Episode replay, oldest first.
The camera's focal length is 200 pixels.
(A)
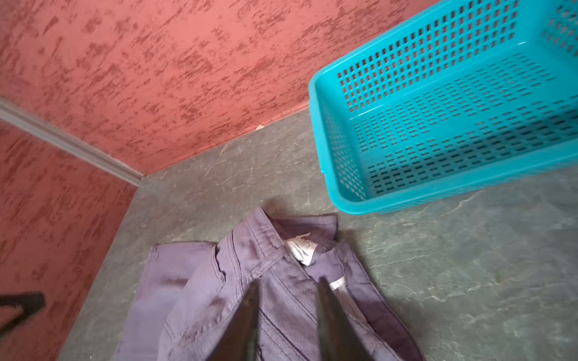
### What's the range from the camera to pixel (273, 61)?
441 millimetres

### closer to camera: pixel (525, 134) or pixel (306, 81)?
pixel (525, 134)

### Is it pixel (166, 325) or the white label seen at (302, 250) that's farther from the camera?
pixel (166, 325)

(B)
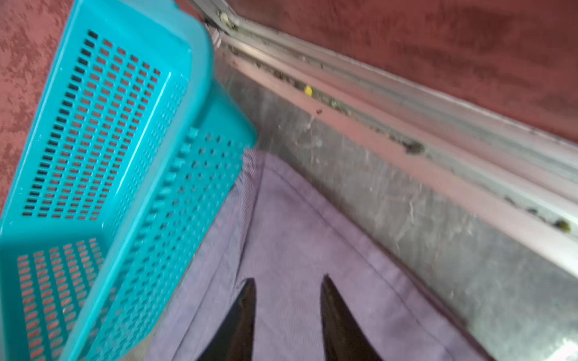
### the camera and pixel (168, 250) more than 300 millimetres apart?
nope

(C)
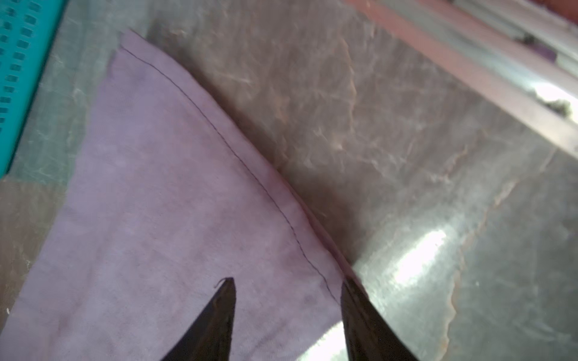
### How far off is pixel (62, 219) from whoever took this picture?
203 millimetres

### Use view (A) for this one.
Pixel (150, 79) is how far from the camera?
482 millimetres

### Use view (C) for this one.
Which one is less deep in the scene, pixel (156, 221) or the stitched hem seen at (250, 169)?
the stitched hem seen at (250, 169)

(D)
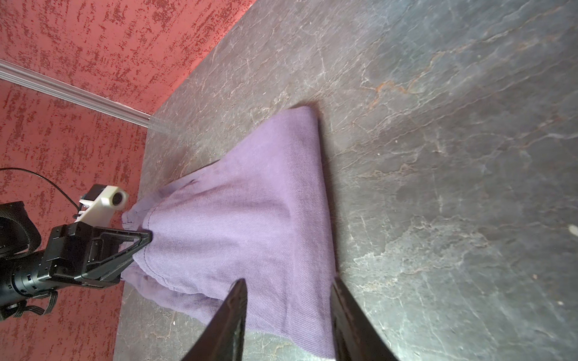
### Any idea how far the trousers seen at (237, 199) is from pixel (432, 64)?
252 millimetres

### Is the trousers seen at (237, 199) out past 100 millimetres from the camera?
yep

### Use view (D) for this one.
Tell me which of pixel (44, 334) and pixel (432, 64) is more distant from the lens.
pixel (44, 334)

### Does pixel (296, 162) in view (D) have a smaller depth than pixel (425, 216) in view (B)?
nope

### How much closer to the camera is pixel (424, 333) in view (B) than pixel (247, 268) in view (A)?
149 millimetres

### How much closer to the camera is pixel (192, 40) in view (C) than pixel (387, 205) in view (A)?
47 millimetres

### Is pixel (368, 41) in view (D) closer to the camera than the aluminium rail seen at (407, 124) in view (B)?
nope

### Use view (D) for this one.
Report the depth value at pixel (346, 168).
218 millimetres

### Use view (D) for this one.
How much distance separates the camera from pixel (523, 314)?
125 millimetres

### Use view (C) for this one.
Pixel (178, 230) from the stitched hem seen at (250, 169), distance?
78 millimetres

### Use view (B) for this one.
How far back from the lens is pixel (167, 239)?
170 millimetres

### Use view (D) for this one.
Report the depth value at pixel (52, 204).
559 millimetres

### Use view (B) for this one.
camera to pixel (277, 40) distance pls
282 millimetres

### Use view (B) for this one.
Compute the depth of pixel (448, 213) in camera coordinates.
134 millimetres

